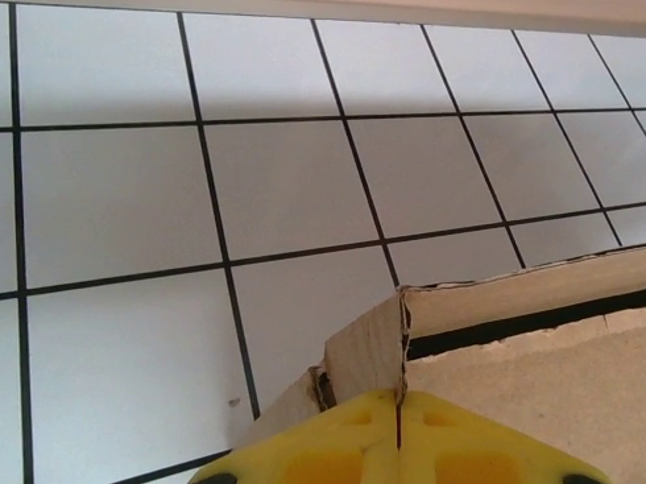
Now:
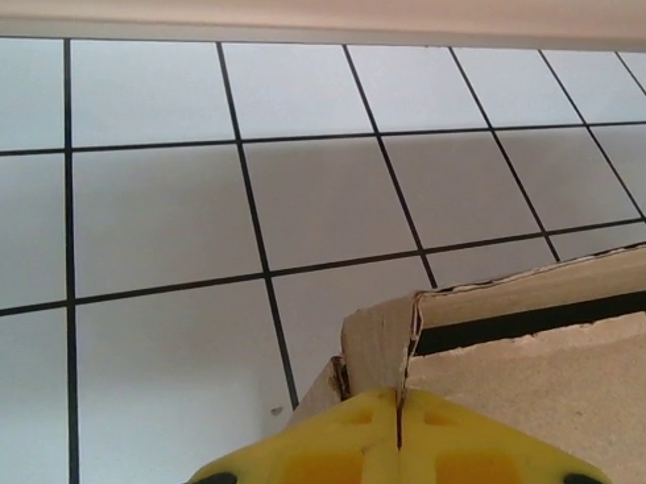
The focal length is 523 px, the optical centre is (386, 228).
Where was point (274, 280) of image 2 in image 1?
[234, 270]
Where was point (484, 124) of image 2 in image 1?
[452, 108]
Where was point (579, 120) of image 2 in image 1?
[546, 106]
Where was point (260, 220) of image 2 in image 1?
[220, 207]
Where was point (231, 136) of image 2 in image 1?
[190, 114]
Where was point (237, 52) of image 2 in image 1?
[199, 23]
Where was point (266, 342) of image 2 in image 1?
[225, 333]
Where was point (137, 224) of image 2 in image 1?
[92, 210]
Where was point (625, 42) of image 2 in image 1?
[598, 24]
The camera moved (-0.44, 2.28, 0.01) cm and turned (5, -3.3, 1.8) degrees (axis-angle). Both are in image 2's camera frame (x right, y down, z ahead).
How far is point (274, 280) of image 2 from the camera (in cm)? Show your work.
Same point in image 1: (234, 270)
Lens distortion: small
Without the rotation = (234, 270) rotated by (-5, 3.3, -1.8) degrees = (267, 320)
Shift in y = 320 - 280 = 40 px
Pixels from centre = 320 - 228 = 92 px
Depth = (focal length * move down - pixels from centre * move ahead) / shift = (523 * 2.28 - 92 * 0.01) / 40 = (1192.44 - 0.92) / 40 = 1191.52 / 40 = 29.8 cm
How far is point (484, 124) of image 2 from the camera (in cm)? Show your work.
Same point in image 1: (452, 108)
Lens distortion: small
Without the rotation = (452, 108) rotated by (-5, 3.3, -1.8) degrees = (478, 152)
Shift in y = 152 - 124 = 28 px
Pixels from centre = 152 - 228 = -76 px
Depth = (focal length * move down - pixels from centre * move ahead) / shift = (523 * 2.28 - (-76) * 0.01) / 28 = (1192.44 - (-0.76)) / 28 = 1193.2 / 28 = 42.6 cm
